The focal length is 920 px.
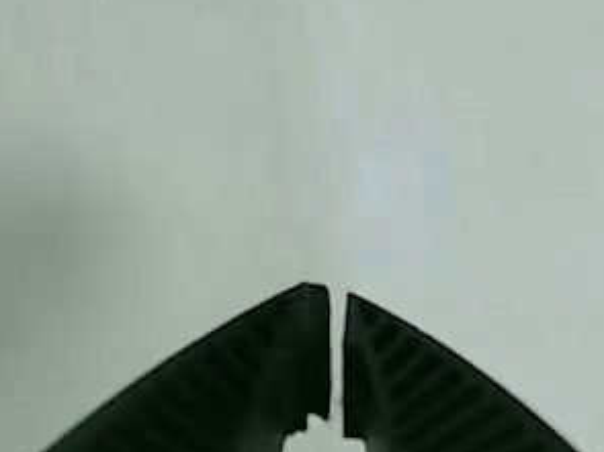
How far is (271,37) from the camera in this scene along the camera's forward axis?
0.587ft

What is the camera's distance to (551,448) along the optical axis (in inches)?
3.87

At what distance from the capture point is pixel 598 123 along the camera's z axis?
0.618 ft

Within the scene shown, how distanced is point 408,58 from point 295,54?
0.075 ft

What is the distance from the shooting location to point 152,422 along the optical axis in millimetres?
106

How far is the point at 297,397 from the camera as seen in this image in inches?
5.01

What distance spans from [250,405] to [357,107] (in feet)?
0.281

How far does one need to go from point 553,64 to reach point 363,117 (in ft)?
0.140

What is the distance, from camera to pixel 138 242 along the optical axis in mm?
174

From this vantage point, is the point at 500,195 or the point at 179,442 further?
the point at 500,195

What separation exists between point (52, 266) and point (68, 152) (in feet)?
0.069

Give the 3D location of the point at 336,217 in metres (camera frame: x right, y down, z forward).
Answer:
(0.007, -0.002, 0.180)

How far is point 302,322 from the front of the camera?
0.421ft

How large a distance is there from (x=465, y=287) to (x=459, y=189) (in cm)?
2.0

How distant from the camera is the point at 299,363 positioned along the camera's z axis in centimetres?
12.5

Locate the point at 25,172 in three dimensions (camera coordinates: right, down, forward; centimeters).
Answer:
(-5.0, -1.0, 17.2)

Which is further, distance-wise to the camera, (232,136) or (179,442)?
(232,136)

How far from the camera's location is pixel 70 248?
6.78 inches

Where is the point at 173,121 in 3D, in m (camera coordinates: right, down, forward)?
(-0.024, -0.020, 0.176)

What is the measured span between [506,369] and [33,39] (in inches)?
4.34

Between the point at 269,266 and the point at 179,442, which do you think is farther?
the point at 269,266
